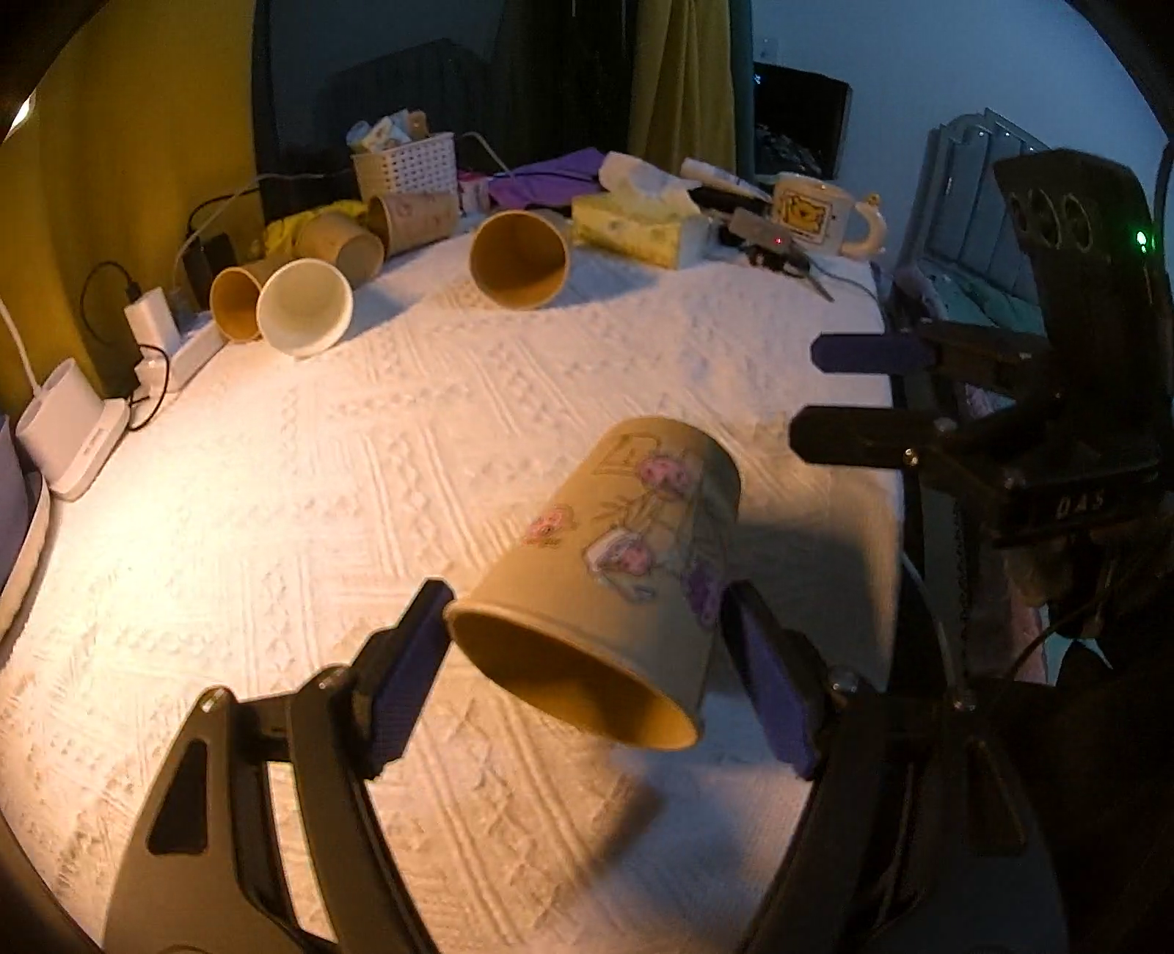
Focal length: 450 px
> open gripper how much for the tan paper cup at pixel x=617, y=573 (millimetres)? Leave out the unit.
53
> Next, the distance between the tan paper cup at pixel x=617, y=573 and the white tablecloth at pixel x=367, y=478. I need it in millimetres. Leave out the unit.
156
